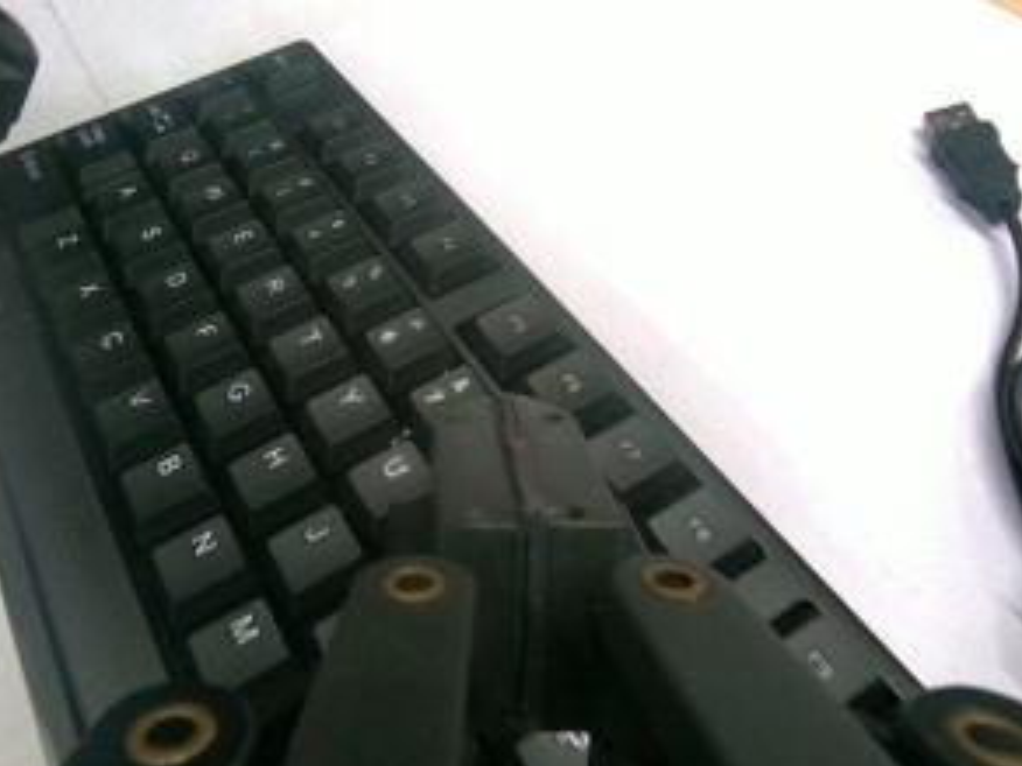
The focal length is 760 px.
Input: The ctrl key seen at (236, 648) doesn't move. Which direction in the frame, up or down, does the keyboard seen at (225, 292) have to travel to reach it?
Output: down
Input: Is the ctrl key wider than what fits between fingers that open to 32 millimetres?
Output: no
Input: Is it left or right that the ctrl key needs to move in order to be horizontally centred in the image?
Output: right
